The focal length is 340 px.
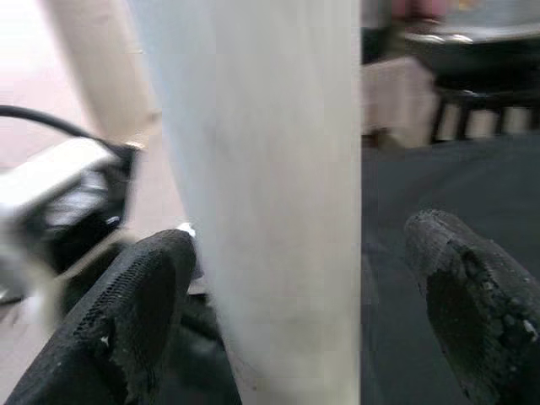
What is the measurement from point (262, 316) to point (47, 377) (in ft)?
0.132

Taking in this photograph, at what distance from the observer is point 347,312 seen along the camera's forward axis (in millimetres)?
82

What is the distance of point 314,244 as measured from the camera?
0.068 m

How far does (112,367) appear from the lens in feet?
0.200

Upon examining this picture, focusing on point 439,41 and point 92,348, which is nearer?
point 92,348

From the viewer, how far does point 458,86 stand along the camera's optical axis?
2.814 ft

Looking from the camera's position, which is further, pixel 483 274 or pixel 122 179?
pixel 122 179

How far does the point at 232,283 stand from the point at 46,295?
0.126 m

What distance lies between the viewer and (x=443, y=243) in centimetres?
8.1

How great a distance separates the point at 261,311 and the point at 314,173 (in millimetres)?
35

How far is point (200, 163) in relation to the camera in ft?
0.195

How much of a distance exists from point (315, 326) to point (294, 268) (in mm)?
20

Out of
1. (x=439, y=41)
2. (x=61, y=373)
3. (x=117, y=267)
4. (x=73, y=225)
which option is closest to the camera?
(x=61, y=373)

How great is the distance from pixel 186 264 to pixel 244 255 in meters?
0.028

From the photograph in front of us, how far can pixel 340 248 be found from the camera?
0.070 meters

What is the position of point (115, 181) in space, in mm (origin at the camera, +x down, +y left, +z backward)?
(-9, 72, -157)

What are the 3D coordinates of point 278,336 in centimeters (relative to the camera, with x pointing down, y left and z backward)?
(3.2, -0.2, -8.1)

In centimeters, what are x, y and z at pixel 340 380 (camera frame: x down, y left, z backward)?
(5.0, -1.9, -9.4)

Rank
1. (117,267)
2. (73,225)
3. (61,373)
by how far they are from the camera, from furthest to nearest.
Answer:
(73,225) > (117,267) > (61,373)

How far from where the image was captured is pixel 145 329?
2.75 inches

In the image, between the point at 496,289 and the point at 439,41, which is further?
the point at 439,41

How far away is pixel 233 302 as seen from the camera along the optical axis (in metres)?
0.073
